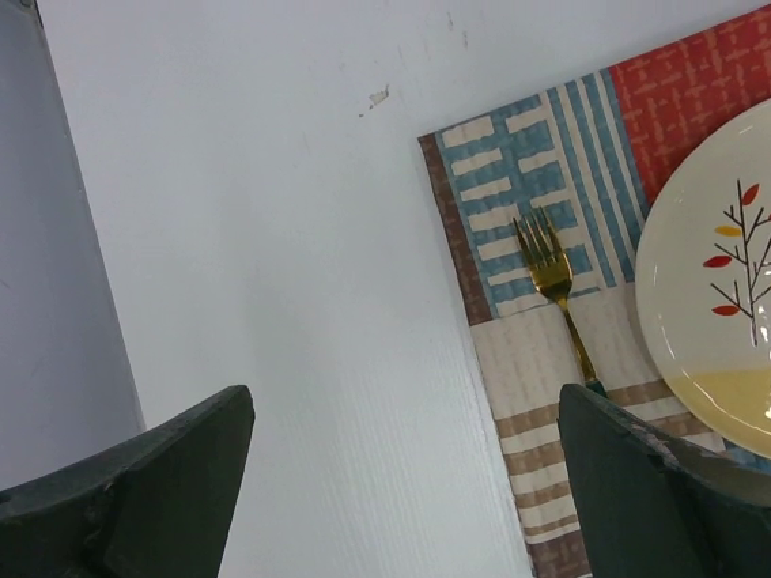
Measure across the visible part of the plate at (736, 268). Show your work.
Real size: about 18.3 cm
Opposite edges: (737, 117), (737, 444)
Apparent size = 444 - 117 = 327 px
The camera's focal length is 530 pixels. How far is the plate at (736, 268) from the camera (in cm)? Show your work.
Depth = focal length * real size / apparent size = 530 * 18.3 / 327 = 29.7 cm
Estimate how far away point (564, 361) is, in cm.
33.5
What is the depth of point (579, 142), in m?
0.322
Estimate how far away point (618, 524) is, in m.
0.106
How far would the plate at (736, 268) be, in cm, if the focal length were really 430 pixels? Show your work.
Depth = focal length * real size / apparent size = 430 * 18.3 / 327 = 24.1 cm
